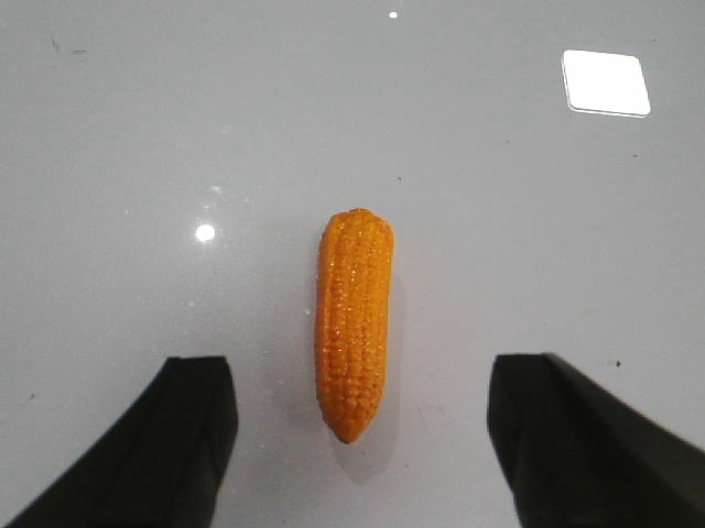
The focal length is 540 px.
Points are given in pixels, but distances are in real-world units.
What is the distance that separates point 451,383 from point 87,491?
0.891 feet

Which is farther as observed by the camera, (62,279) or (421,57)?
(421,57)

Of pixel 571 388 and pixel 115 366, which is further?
pixel 115 366

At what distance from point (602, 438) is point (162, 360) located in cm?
28.3

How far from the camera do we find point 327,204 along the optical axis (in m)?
0.382

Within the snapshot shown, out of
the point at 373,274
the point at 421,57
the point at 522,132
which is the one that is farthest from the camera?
the point at 421,57

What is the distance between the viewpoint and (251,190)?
0.384m

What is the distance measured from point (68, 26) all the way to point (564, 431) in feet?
1.644

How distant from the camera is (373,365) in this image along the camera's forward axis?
0.954 feet

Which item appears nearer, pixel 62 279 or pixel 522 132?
pixel 62 279

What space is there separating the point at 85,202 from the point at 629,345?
367mm

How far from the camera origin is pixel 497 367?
108 millimetres

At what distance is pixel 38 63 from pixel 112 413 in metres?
0.294

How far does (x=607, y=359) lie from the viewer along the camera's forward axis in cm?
33.7

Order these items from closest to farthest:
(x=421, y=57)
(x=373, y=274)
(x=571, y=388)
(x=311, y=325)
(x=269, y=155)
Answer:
(x=571, y=388) → (x=373, y=274) → (x=311, y=325) → (x=269, y=155) → (x=421, y=57)

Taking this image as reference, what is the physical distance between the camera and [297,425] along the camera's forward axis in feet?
1.009

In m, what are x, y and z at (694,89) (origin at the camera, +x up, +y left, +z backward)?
(0.137, -0.292, -0.462)

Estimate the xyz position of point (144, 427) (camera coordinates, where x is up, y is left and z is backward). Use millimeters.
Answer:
(-28, 33, -88)

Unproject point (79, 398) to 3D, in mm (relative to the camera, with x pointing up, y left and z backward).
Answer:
(-83, 151, -307)

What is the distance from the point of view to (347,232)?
1.053 feet

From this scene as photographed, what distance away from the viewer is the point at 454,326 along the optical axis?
342 millimetres

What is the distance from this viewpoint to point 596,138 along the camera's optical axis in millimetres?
428

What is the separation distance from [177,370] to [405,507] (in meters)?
0.227
